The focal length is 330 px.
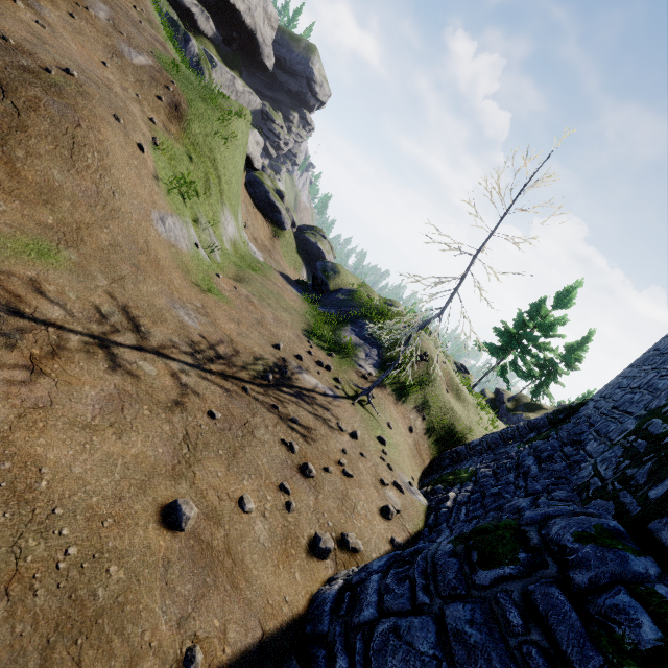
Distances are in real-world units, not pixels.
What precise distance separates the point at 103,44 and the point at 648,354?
858 inches

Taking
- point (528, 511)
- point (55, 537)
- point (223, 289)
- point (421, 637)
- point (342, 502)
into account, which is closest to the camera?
point (55, 537)

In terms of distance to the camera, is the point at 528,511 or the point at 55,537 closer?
the point at 55,537

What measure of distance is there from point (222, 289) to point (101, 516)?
9.19 metres

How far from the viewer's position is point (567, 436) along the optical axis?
7.91 meters

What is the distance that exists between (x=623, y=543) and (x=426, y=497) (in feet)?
21.6

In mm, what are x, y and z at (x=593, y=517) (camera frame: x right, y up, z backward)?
(2735, -1931, -3521)

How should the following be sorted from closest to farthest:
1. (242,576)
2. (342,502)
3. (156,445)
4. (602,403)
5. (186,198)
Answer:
(242,576) < (156,445) < (342,502) < (602,403) < (186,198)

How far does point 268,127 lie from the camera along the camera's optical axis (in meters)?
68.7

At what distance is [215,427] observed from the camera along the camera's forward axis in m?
5.34

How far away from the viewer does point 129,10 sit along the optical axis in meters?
17.4

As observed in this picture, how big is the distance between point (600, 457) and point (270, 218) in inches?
1410

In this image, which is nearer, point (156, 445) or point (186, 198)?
point (156, 445)

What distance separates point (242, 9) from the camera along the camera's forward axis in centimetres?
5172

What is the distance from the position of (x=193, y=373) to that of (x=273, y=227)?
32837 mm

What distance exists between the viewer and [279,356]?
9.81 metres

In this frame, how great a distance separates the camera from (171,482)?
3.97m

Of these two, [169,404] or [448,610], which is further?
[169,404]

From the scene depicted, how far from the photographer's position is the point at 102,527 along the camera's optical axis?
9.96 feet

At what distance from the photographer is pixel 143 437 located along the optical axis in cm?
427

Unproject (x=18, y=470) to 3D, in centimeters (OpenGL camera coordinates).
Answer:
(-279, -120, -295)

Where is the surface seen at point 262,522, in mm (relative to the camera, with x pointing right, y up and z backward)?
(-944, -2488, -4410)

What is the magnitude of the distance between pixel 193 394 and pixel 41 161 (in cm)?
588
